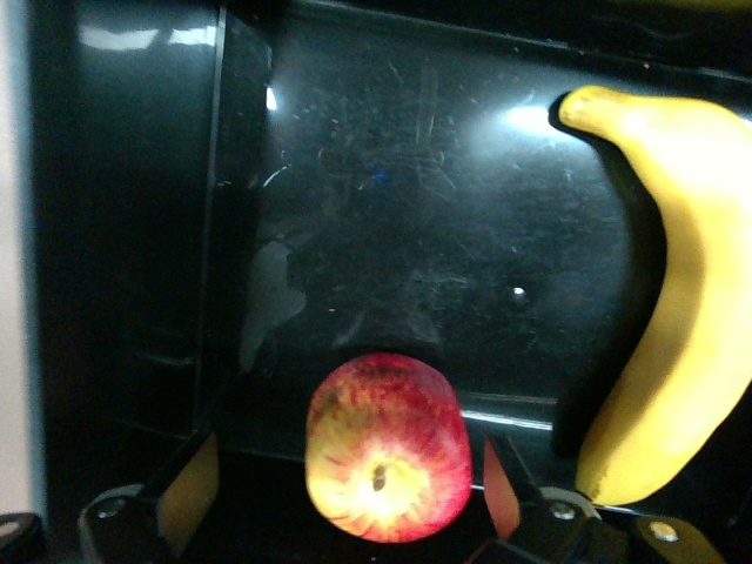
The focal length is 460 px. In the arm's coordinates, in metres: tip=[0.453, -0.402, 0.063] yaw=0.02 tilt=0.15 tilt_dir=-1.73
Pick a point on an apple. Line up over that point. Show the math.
Apple: at (388, 448)
Going straight down, the gripper lands at: (351, 454)
Gap right in the picture ≈ 0.013 m
Gap up in the picture ≈ 0.002 m
Picture right, in the arm's axes = (cos(yaw), sin(yaw)) = (cos(0.02), sin(0.02)) = (1.000, 0.020)
Picture up, in the arm's axes = (-sin(yaw), cos(yaw)) = (-0.020, 1.000)
Move = gap right × picture right + gap up × picture up = 0.013 × (1.000, 0.020) + 0.002 × (-0.020, 1.000) = (0.013, 0.002) m
Goal = tip + move = (0.453, -0.402) + (0.013, 0.002) = (0.466, -0.400) m
Length of the move = √(0.013² + 0.002²) = 0.013 m
Lined up before moving (within 0.02 m)? 0.013 < 0.02, so yes
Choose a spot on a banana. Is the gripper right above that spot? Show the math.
Banana: at (664, 295)
Going straight down, the gripper lands at: (351, 454)
Gap right in the picture ≈ 0.136 m
Gap up in the picture ≈ 0.045 m
Picture right, in the arm's axes = (cos(yaw), sin(yaw)) = (cos(0.02), sin(0.02)) = (1.000, 0.020)
Picture up, in the arm's axes = (-sin(yaw), cos(yaw)) = (-0.020, 1.000)
Move = gap right × picture right + gap up × picture up = 0.136 × (1.000, 0.020) + 0.045 × (-0.020, 1.000) = (0.135, 0.048) m
Goal = tip + move = (0.453, -0.402) + (0.135, 0.048) = (0.588, -0.354) m
Length of the move = √(0.135² + 0.048²) = 0.143 m
Lined up (within 0.02 m)? 0.143 ≥ 0.02, so no
